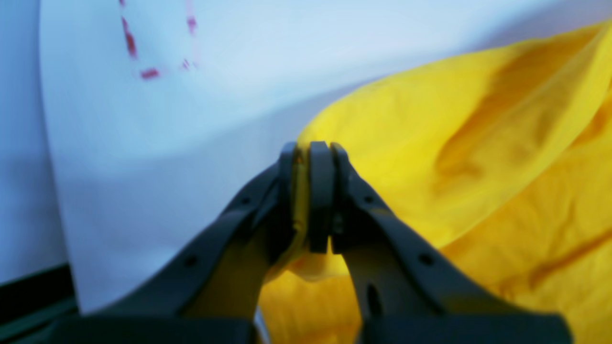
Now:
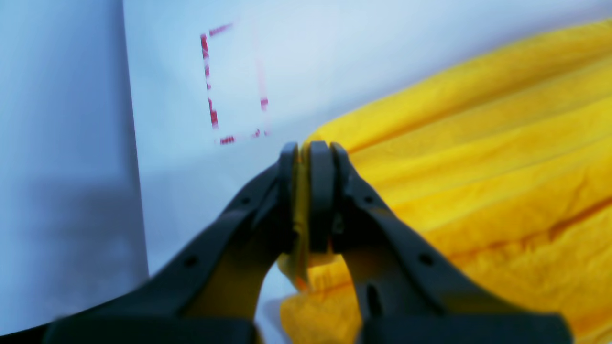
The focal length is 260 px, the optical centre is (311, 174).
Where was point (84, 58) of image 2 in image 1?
out of view
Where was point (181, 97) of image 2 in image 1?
[91, 17]
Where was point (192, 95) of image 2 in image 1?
[105, 15]
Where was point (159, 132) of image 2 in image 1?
[64, 62]
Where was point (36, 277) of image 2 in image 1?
out of view
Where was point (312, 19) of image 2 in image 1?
out of view
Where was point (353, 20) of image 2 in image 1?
out of view
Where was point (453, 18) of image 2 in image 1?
out of view
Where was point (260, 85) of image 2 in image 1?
[189, 5]
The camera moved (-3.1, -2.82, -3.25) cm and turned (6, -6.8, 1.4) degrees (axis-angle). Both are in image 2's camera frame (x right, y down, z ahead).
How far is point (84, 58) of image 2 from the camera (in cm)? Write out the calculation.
Same point in image 1: out of view, so can't triangulate
Depth ≈ 37.7 cm
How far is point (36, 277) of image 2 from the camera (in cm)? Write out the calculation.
Same point in image 1: out of view, so can't triangulate
Depth ≈ 31.8 cm
